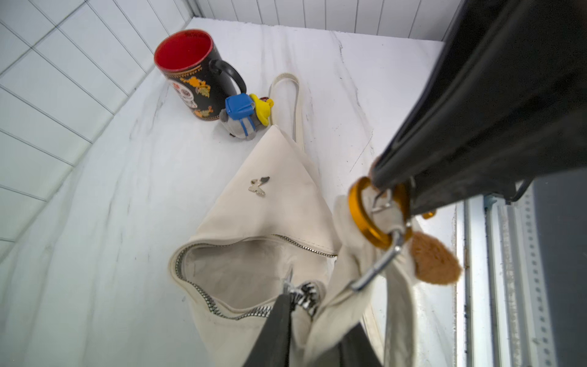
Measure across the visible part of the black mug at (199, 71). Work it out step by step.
Actual span ≈ 9.2 cm
Opposite edges: (175, 90), (220, 56)
Apparent span = sqrt((220 - 175)^2 + (90 - 56)^2) = 56 px
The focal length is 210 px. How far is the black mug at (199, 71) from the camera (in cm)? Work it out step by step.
Depth = focal length * actual span / apparent span = 210 * 9.2 / 56 = 34.5 cm
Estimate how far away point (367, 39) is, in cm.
47.7
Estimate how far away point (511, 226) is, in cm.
30.0
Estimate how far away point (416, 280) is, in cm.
7.8
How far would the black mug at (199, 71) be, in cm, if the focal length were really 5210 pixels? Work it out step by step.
Depth = focal length * actual span / apparent span = 5210 * 9.2 / 56 = 855.9 cm
